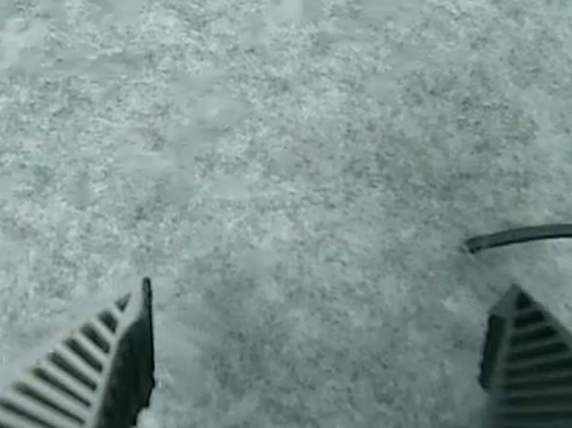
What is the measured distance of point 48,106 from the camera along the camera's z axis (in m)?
0.180

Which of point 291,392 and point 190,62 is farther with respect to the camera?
point 190,62

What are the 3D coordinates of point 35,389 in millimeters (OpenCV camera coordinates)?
(-33, 23, 95)

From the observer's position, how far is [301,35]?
0.195 metres

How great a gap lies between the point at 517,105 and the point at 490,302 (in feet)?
0.182

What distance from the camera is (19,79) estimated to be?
0.181 metres

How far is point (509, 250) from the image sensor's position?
7.28 inches

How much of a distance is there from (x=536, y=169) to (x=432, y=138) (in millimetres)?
28

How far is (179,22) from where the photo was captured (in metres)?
0.192

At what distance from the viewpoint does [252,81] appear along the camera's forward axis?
0.190m

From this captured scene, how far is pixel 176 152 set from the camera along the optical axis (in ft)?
0.593

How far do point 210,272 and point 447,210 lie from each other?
0.205 feet

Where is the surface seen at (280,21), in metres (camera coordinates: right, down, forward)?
(-0.001, -0.054, 0.196)

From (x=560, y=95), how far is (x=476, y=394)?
8.5cm

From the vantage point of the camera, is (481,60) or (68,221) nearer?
(68,221)

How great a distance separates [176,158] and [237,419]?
0.065m

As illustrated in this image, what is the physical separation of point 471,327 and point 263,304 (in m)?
0.050

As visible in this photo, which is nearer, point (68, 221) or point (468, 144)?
point (68, 221)

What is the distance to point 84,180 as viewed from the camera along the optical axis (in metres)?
0.176

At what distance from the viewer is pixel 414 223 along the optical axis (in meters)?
0.184

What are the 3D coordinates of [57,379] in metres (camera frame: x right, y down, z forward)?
(-0.031, 0.023, 0.097)
